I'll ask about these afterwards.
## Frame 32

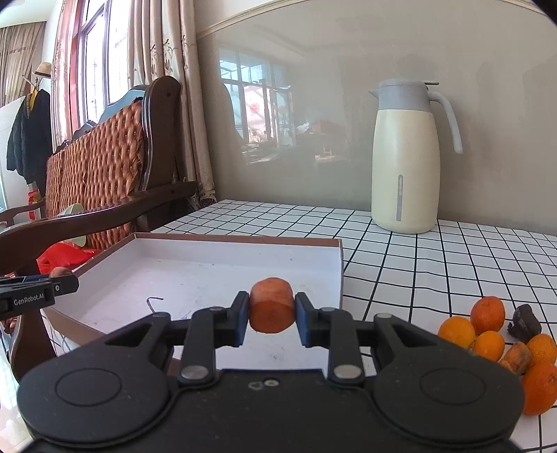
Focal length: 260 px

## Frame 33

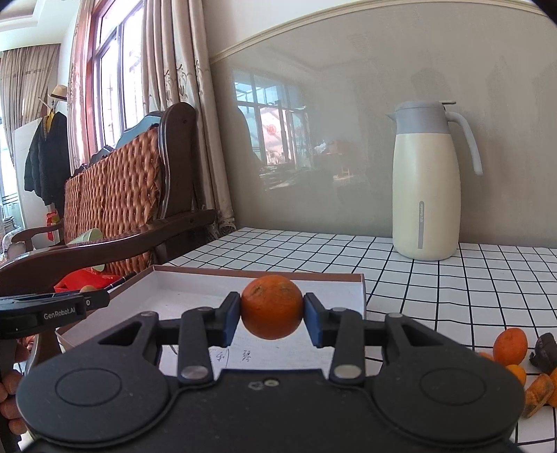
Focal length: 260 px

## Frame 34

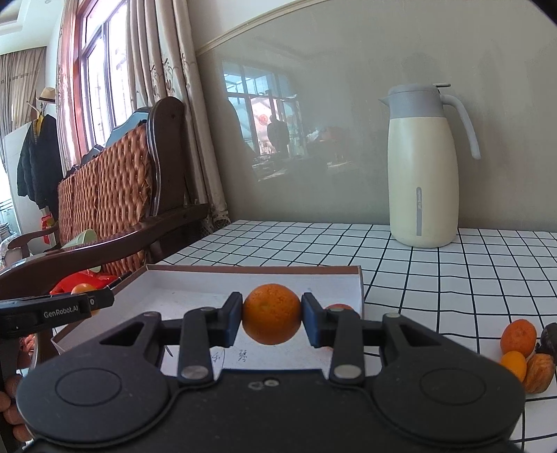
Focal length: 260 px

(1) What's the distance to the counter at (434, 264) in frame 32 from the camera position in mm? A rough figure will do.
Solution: Roughly 317 mm from the viewpoint.
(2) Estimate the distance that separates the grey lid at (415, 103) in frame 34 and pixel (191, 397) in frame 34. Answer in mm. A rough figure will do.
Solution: About 435 mm, straight-line.
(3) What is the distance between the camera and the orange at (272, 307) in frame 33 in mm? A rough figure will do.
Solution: I'd say 121 mm.
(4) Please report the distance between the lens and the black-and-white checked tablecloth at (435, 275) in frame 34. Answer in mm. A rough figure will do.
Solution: Depth: 309 mm.
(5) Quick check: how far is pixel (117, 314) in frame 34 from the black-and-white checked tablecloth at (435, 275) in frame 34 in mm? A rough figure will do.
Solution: That's roughly 456 mm.
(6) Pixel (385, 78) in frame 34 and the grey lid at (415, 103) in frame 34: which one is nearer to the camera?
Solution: The grey lid at (415, 103) in frame 34 is closer.
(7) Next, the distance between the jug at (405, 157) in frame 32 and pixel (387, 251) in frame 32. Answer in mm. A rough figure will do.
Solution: roughly 159 mm
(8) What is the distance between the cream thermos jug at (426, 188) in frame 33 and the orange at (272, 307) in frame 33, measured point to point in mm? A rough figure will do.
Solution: 361 mm
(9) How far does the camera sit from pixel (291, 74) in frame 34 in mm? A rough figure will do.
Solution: The camera is 534 mm from pixel (291, 74) in frame 34.
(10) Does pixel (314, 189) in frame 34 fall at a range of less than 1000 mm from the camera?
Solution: yes
